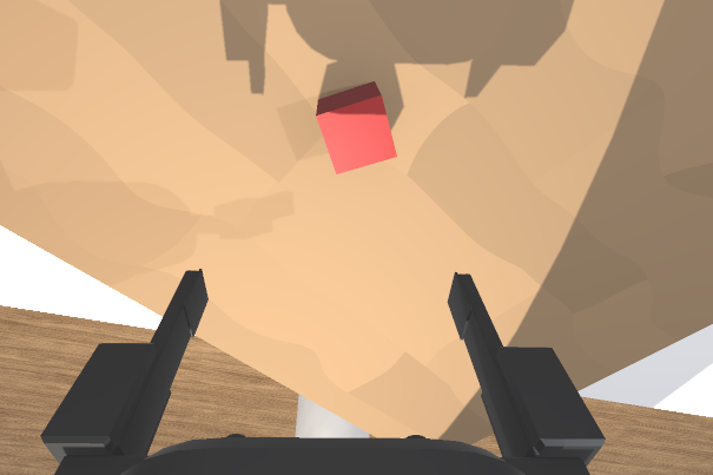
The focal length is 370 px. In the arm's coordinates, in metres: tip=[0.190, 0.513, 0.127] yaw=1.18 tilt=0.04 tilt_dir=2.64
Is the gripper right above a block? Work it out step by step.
Block: pixel (355, 127)
Going straight down, the gripper lands at: (329, 173)
Offset right in the picture ≈ 0.012 m
Offset up in the picture ≈ 0.039 m
Picture right, in the arm's axes = (cos(yaw), sin(yaw)) = (cos(1.18), sin(1.18)) = (0.381, 0.925)
Picture up, in the arm's axes = (-sin(yaw), cos(yaw)) = (-0.925, 0.381)
Move = offset right × picture right + offset up × picture up = 0.012 × (0.381, 0.925) + 0.039 × (-0.925, 0.381) = (-0.032, 0.026) m
Goal = tip + move = (0.190, 0.513) + (-0.032, 0.026) = (0.158, 0.539) m
Length of the move = √((-0.032)² + 0.026²) = 0.041 m
Lined up (within 0.02 m)? 0.041 ≥ 0.02, so no
